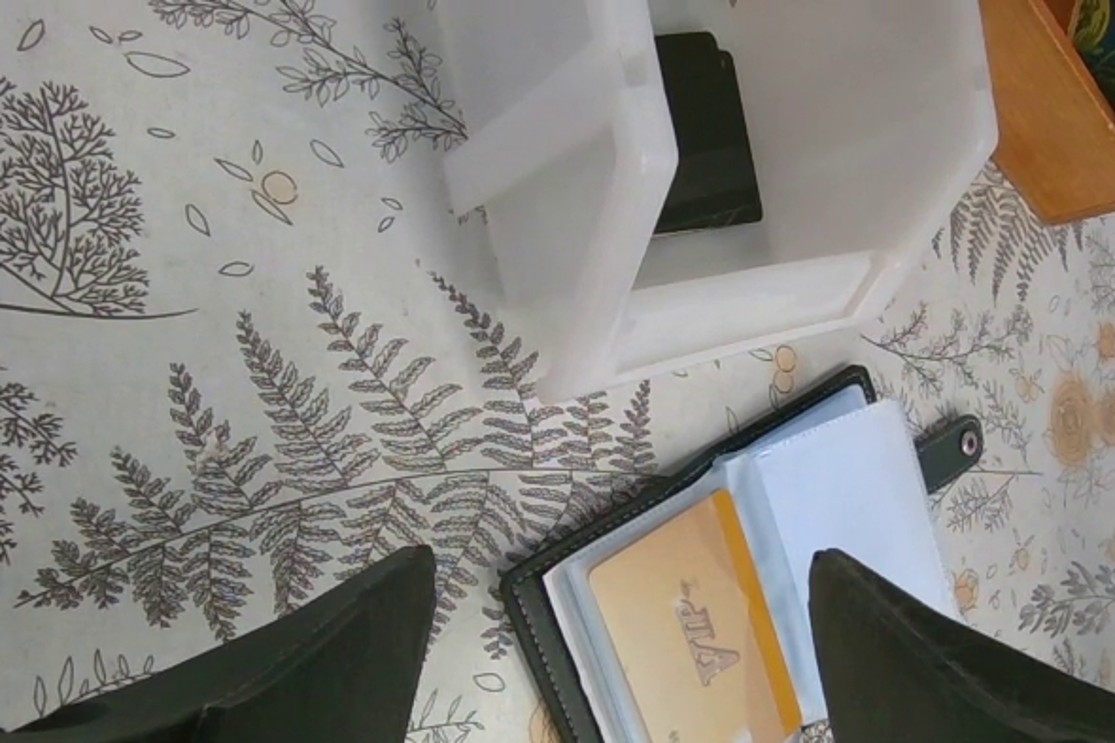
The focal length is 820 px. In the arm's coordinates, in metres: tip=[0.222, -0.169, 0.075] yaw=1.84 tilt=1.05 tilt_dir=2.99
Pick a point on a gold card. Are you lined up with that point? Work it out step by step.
Gold card: at (679, 590)
Where the gripper would land if lowered vertically: (466, 546)
Gap right in the image ≈ 0.060 m
Gap up in the image ≈ -0.015 m
Image right, in the arm's axes = (cos(yaw), sin(yaw)) = (cos(1.84), sin(1.84)) = (-0.266, 0.964)
Image up, in the arm's axes = (-sin(yaw), cos(yaw)) = (-0.964, -0.266)
Move = gap right × image right + gap up × image up = 0.060 × (-0.266, 0.964) + (-0.015) × (-0.964, -0.266) = (-0.002, 0.062) m
Goal = tip + move = (0.222, -0.169) + (-0.002, 0.062) = (0.220, -0.107) m
Length of the move = √((-0.002)² + 0.062²) = 0.062 m
Lined up (within 0.02 m)? 0.062 ≥ 0.02, so no
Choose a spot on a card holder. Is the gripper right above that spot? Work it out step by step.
Card holder: at (951, 445)
Where the gripper would land if lowered vertically: (466, 546)
Gap right in the image ≈ 0.204 m
Gap up in the image ≈ 0.033 m
Image right, in the arm's axes = (cos(yaw), sin(yaw)) = (cos(1.84), sin(1.84)) = (-0.266, 0.964)
Image up, in the arm's axes = (-sin(yaw), cos(yaw)) = (-0.964, -0.266)
Move = gap right × image right + gap up × image up = 0.204 × (-0.266, 0.964) + 0.033 × (-0.964, -0.266) = (-0.086, 0.188) m
Goal = tip + move = (0.222, -0.169) + (-0.086, 0.188) = (0.136, 0.019) m
Length of the move = √((-0.086)² + 0.188²) = 0.207 m
Lined up (within 0.02 m)? 0.207 ≥ 0.02, so no
